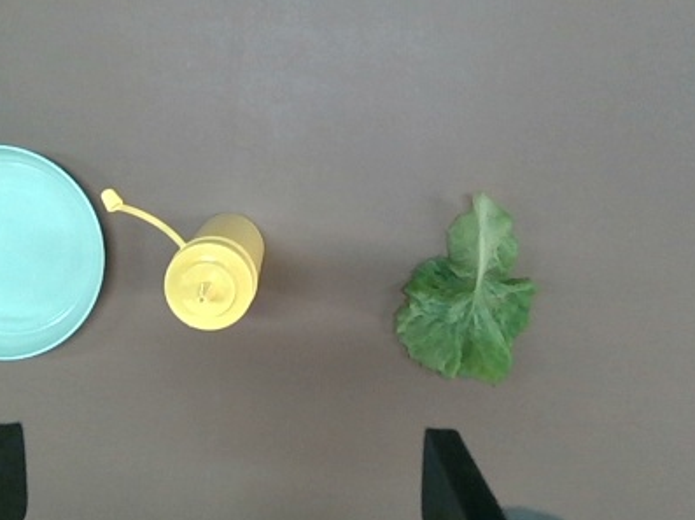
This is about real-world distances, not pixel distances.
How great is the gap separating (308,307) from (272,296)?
0.04 m

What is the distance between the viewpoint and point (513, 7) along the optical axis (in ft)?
1.94

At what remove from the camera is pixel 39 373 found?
634 millimetres

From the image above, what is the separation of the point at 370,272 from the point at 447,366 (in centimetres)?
11.1

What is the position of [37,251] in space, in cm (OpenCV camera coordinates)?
(-28.7, -0.7, 60.4)

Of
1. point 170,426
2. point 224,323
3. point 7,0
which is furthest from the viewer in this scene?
point 170,426

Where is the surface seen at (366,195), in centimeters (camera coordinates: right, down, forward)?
(1.7, -6.0, 61.8)

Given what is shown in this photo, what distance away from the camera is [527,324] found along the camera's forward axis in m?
0.65

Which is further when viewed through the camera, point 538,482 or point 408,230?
point 538,482

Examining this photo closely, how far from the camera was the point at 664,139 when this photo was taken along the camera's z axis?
621mm

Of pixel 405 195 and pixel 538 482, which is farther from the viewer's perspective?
pixel 538 482

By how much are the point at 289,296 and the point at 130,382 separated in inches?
6.86

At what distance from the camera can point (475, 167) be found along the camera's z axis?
618 mm

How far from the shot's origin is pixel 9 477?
141 millimetres

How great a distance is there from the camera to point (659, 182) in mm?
629

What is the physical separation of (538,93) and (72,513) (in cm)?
59.5

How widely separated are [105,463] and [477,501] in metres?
0.61

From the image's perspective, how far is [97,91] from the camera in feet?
1.93

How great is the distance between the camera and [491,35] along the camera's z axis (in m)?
0.60

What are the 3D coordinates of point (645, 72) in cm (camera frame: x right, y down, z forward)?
(26.0, -16.6, 60.9)

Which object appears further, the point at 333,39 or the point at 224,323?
the point at 333,39

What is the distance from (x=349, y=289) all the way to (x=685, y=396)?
1.065ft

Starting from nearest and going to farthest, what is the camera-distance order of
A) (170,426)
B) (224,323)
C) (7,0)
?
(224,323), (7,0), (170,426)
